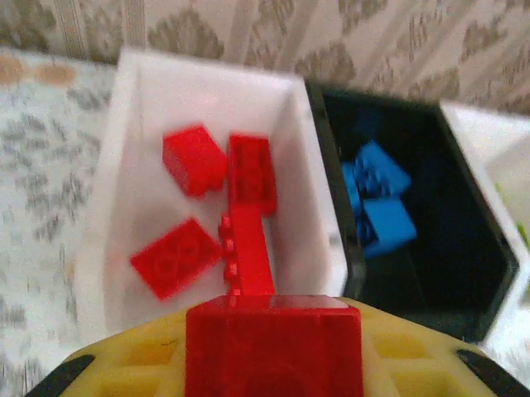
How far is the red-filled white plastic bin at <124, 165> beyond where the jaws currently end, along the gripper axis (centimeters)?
9.8 centimeters
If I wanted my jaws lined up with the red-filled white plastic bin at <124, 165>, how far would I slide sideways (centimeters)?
left by 8.1 centimeters
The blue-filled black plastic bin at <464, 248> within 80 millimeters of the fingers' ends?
no
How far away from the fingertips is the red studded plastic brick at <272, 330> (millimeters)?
45 millimeters
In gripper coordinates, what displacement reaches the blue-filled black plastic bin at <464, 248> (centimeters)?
right by 13.3 centimeters / down by 5.5 centimeters / forward by 11.4 centimeters
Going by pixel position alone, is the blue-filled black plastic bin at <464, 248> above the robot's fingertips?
yes
